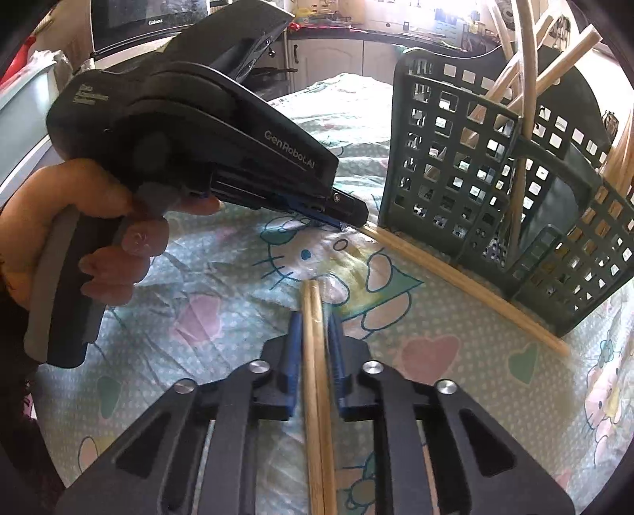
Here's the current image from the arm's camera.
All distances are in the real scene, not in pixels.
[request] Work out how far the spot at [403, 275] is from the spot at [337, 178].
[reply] Approximately 10.7 cm.
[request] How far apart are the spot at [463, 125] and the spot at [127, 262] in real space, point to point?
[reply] Approximately 16.4 cm.
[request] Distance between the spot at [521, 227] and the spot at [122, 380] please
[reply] Approximately 25.2 cm.
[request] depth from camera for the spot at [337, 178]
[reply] Approximately 20.3 cm.
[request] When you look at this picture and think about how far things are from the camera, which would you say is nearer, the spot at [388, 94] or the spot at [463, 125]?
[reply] The spot at [463, 125].
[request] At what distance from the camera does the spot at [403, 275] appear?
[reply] Approximately 14.2 cm.
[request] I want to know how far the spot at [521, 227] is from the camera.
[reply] Approximately 9.9 cm.
